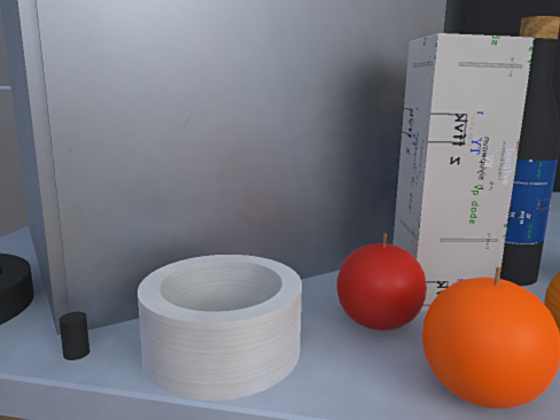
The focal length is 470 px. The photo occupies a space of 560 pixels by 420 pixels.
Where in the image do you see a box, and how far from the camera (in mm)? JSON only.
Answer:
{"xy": [459, 153], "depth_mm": 329}

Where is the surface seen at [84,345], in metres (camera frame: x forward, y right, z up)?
(0.305, -0.122, -0.085)

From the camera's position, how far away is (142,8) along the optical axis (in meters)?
0.305

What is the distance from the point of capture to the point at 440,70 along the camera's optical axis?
314 mm

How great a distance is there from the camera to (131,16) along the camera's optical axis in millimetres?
303

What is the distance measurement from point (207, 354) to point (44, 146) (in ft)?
0.538

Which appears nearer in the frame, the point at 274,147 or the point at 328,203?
the point at 274,147

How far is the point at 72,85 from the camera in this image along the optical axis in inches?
11.66

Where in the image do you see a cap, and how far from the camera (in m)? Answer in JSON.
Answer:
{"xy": [74, 335], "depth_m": 0.299}

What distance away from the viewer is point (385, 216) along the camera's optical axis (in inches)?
18.02

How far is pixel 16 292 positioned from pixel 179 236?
123 millimetres

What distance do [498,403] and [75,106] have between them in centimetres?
29.8

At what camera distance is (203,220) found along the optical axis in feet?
1.186

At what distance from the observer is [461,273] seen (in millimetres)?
355

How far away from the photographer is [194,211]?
0.356 meters

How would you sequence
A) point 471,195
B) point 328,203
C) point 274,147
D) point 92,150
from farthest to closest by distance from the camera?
point 328,203 → point 274,147 → point 471,195 → point 92,150

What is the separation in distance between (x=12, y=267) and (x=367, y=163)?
1.011 ft

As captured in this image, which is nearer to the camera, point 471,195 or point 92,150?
point 92,150

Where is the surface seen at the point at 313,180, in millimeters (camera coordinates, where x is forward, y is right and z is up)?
(404, 30, 26)
